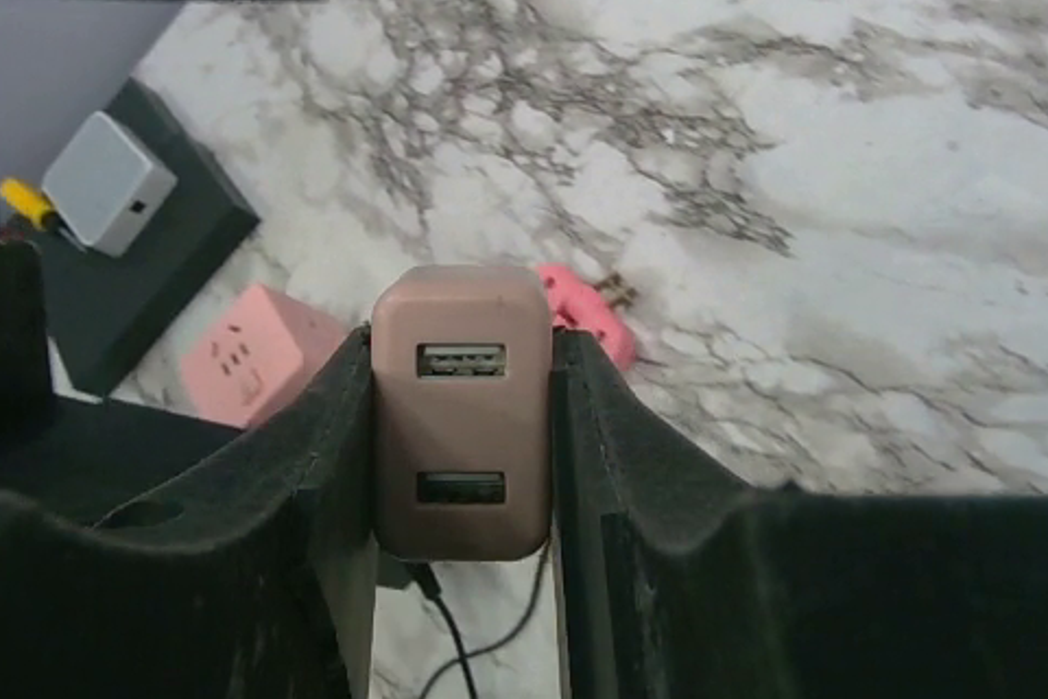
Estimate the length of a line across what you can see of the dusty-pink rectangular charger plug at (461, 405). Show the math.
True size ~ 4.2 cm
Opposite edges: (461, 267), (461, 560)
Apparent size = 560 - 267 = 293 px
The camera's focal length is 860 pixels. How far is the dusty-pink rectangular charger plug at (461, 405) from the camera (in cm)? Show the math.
Distance = focal length * true size / apparent size = 860 * 4.2 / 293 = 12.3 cm
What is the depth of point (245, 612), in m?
0.062
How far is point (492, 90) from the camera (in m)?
0.506
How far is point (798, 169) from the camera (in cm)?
39.5
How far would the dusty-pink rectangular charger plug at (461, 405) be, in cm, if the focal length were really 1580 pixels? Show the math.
Distance = focal length * true size / apparent size = 1580 * 4.2 / 293 = 22.6 cm
